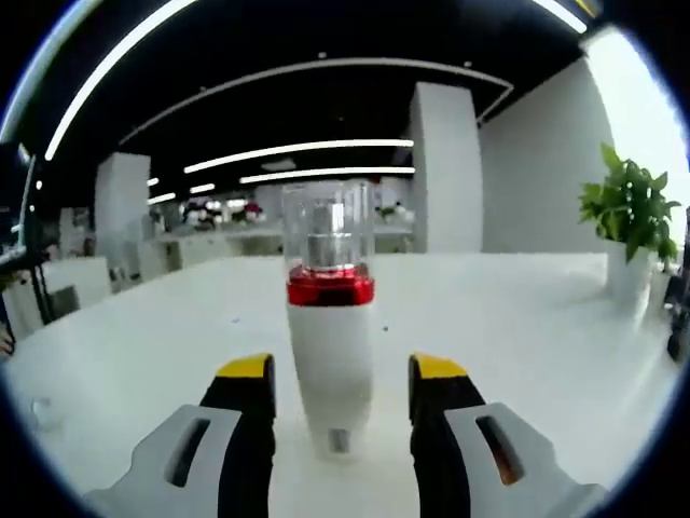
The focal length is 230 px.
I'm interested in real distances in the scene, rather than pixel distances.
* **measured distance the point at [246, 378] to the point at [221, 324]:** 0.21 m
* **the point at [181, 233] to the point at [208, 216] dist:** 0.40 m
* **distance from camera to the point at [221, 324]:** 0.25 m
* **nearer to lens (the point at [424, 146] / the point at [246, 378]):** The point at [246, 378]
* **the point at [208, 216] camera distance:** 2.29 m
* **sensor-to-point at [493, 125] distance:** 2.52 m
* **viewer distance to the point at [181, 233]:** 2.19 m
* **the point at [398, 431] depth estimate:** 0.13 m
